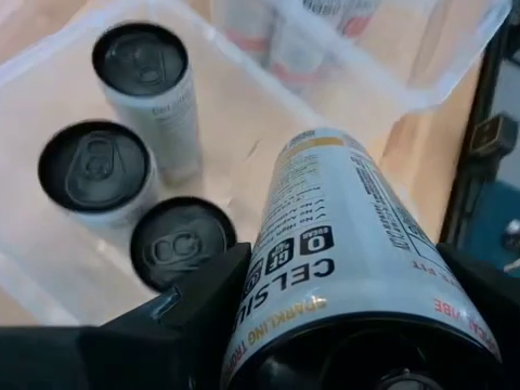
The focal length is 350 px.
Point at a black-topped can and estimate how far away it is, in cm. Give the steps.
Position in the image: (140, 59)
Edge pixels: (120, 117), (192, 81)
Size in pixels = √((192 − 120)² + (117 − 81)²) = 80 px
Physical size ≈ 5.0 cm
Depth = focal length × physical size ÷ size in pixels = 350 × 5.0 ÷ 80 = 21.9 cm
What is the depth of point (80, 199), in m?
0.182
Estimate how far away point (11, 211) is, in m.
0.309
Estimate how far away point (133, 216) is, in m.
0.198
